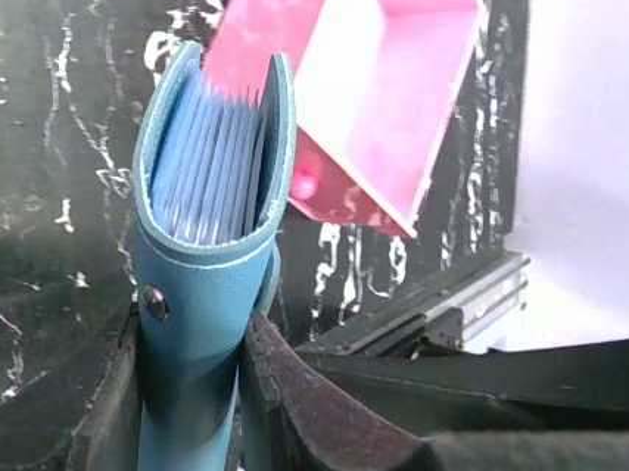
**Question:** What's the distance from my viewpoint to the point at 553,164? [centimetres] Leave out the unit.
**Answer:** 77.8

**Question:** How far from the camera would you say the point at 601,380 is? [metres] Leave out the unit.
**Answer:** 0.183

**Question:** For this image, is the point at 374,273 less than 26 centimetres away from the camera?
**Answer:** no

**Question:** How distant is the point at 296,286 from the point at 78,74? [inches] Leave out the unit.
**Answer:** 8.8

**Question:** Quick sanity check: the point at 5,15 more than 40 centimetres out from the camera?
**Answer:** no

